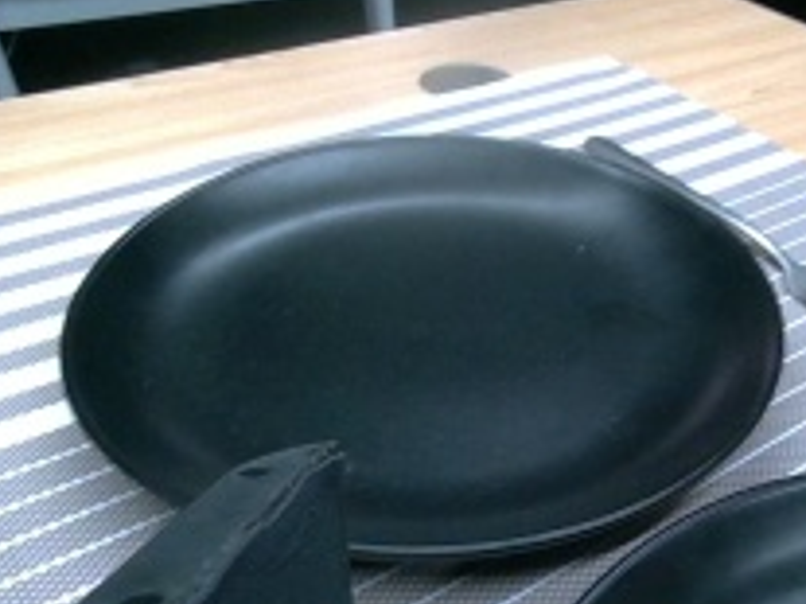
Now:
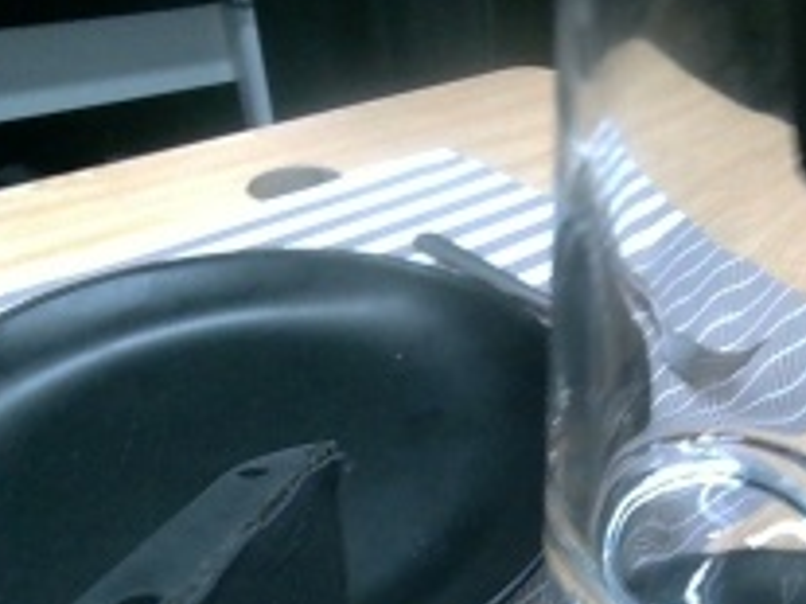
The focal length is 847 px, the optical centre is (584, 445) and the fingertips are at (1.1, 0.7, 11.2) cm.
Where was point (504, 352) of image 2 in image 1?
[684, 253]
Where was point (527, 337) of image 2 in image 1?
[708, 241]
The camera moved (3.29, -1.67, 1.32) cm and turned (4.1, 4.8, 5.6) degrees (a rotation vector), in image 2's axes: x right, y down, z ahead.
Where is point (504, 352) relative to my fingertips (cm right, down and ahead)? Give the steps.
In image 1: (684, 253)
Lens distortion: small
Without the rotation = (684, 253) rotated by (-4.1, -4.8, -5.6) degrees = (596, 311)
Parallax in x = 596 − 504 = 92 px
Pixels from centre = 596 − 584 = 12 px
Depth = (focal length × move right − pixels from centre × move ahead) ÷ parallax = (847 × 3.29 − 12 × 1.32) ÷ 92 = (2786.63 − 15.84) ÷ 92 = 2770.79 ÷ 92 = 30.1 cm
Right of the camera = (x − centre x) × depth ÷ focal length = (504 − 584) × 30.1 ÷ 847 = -2.8 cm
Down from the camera = (y − centre y) × depth ÷ focal length = (352 − 445) × 30.1 ÷ 847 = -3.3 cm
Offset = (right, down, depth) − fingertips = (-2.8, -3.3, 30.1) − (1.1, 0.7, 11.2) = (-3.9, -4.0, 18.9) cm
Between the fingers? no
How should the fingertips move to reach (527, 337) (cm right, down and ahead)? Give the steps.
In image 1: (708, 241)
Lens distortion: small
Without the rotation = (708, 241) rotated by (-4.1, -4.8, -5.6) degrees = (618, 298)
Parallax in x = 618 − 527 = 91 px
Pixels from centre = 618 − 584 = 34 px
Depth = (focal length × move right − pixels from centre × move ahead) ÷ parallax = (847 × 3.29 − 34 × 1.32) ÷ 91 = (2786.63 − 44.88) ÷ 91 = 2741.75 ÷ 91 = 30.1 cm
Right of the camera = (x − centre x) × depth ÷ focal length = (527 − 584) × 30.1 ÷ 847 = -2.0 cm
Down from the camera = (y − centre y) × depth ÷ focal length = (337 − 445) × 30.1 ÷ 847 = -3.8 cm
Offset = (right, down, depth) − fingertips = (-2.0, -3.8, 30.1) − (1.1, 0.7, 11.2) = (-3.1, -4.5, 18.9) cm
Between the fingers? no
